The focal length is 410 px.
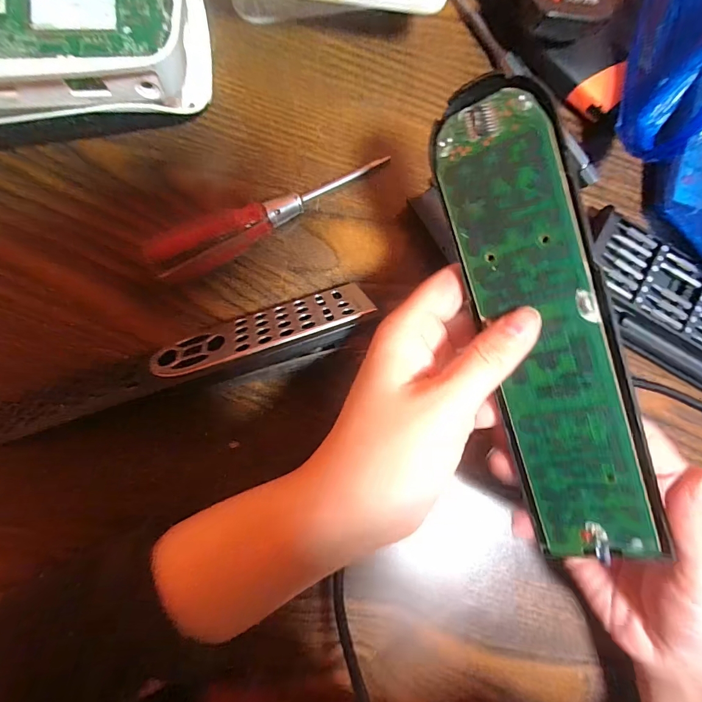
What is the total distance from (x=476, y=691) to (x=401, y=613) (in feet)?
0.21

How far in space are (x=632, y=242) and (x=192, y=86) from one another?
263mm

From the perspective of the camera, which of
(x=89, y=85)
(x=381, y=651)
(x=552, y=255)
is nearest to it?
(x=552, y=255)

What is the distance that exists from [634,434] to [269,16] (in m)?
0.28

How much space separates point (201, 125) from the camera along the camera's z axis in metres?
0.23

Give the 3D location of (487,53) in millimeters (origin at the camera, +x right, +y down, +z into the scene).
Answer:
(82, -178, 246)

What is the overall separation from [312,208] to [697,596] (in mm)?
247

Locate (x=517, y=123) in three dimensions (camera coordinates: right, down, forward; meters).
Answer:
(0.059, -0.081, 0.146)

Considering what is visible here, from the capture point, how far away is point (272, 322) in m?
0.21

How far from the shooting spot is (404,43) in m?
0.24

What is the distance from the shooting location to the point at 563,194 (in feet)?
0.48

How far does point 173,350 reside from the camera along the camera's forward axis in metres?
0.20

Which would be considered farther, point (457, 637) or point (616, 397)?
point (457, 637)

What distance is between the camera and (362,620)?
22.9cm

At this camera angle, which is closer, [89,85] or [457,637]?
[89,85]

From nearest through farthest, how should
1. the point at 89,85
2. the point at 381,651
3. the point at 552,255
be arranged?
1. the point at 552,255
2. the point at 89,85
3. the point at 381,651

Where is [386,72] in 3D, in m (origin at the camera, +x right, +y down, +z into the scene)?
(0.021, -0.163, 0.241)

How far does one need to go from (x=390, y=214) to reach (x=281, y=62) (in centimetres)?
10.7

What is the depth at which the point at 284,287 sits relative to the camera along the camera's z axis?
0.759 feet

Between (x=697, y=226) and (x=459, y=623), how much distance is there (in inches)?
10.35

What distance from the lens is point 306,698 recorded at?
0.21 metres

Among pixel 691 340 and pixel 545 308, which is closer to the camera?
pixel 545 308

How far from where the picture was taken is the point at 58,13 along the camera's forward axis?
0.19m
